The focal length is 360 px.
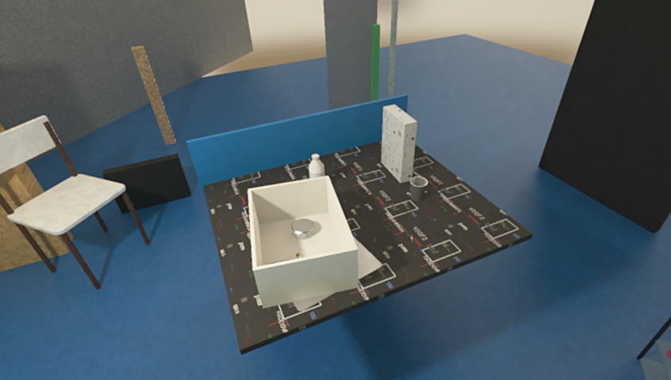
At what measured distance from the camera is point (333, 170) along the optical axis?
1.696 metres

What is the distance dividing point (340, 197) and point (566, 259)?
58.88 inches

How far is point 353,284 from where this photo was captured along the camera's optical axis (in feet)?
3.682

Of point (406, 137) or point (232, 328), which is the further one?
point (232, 328)

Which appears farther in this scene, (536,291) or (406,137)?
(536,291)

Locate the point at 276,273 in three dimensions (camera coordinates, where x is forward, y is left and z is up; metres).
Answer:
(1.016, 0.167, -0.237)

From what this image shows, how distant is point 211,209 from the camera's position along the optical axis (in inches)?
58.85

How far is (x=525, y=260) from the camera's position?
210.3cm

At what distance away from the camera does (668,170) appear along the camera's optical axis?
2065 mm

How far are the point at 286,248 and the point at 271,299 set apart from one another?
0.793ft

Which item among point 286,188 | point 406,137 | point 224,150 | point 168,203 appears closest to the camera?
point 286,188

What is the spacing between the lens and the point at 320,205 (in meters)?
1.414

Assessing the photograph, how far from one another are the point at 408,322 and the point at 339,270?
0.920 metres

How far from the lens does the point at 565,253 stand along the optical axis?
213.0 cm

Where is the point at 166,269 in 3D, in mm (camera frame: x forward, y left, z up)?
(2164, 1020, -480)

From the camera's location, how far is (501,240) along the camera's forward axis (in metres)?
1.277

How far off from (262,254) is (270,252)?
0.094ft

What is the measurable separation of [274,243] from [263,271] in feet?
1.022

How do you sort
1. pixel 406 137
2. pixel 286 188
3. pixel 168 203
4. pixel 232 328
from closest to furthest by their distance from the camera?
pixel 286 188 < pixel 406 137 < pixel 232 328 < pixel 168 203

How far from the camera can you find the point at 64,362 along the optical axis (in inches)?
67.25

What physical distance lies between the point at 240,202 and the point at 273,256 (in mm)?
373

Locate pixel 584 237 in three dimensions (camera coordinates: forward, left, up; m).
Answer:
(2.234, -1.551, -0.293)
